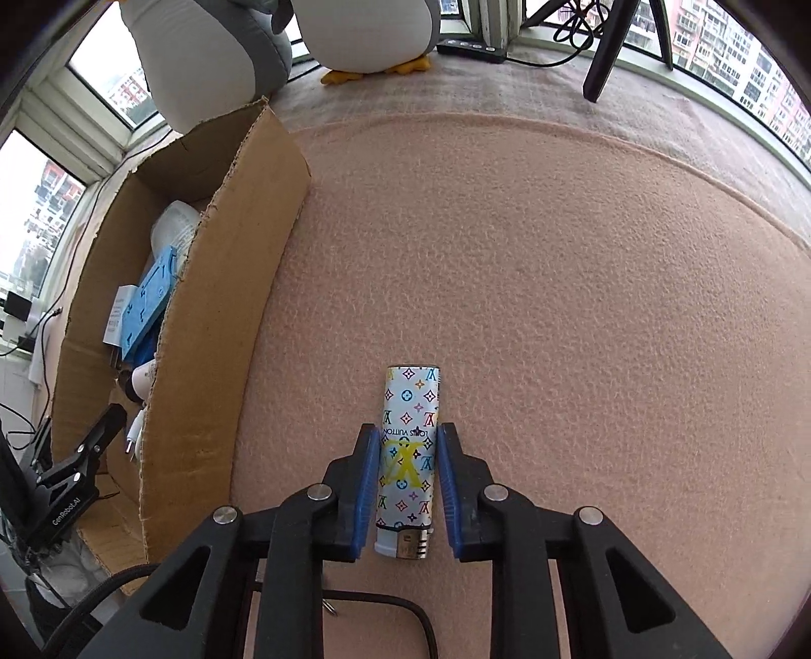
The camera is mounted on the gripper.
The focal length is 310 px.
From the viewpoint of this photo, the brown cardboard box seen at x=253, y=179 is 4.4 inches away.
